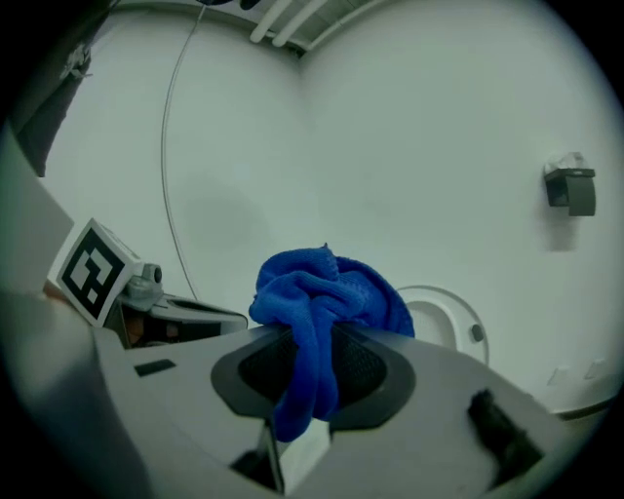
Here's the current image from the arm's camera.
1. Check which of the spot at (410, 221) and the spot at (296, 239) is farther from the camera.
the spot at (296, 239)
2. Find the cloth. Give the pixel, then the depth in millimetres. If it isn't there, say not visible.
(317, 302), 99 mm
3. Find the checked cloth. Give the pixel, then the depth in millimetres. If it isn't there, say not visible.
not visible
